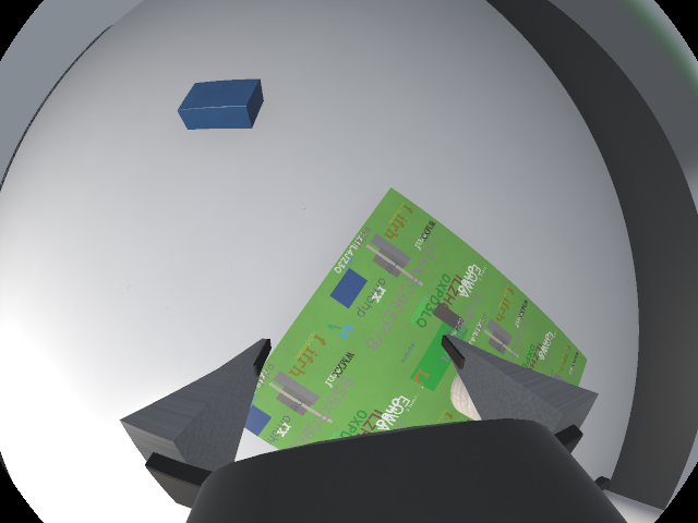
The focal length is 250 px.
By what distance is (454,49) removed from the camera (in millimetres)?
238

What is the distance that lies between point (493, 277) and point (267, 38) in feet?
1.08

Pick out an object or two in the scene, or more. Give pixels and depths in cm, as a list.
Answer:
- block [221,105]: 13.7 cm
- book [395,333]: 13.4 cm

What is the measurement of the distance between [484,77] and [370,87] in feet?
0.59

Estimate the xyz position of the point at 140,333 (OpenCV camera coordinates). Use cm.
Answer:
(-13.7, 4.8, 11.9)

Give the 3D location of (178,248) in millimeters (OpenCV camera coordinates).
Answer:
(-110, -8, 136)

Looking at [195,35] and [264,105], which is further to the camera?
[195,35]

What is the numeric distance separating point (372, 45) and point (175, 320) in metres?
0.33

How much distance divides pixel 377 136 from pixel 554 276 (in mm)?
197

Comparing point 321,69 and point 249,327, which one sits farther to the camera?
point 321,69

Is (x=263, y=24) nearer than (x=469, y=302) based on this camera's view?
No

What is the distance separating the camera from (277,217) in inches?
5.90

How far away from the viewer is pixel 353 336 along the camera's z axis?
0.13m

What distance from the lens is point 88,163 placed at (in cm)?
13.5

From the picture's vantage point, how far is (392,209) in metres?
0.15

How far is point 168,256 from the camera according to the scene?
5.27 inches

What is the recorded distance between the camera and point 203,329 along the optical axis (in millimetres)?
128

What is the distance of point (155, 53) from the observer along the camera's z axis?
17.6 cm
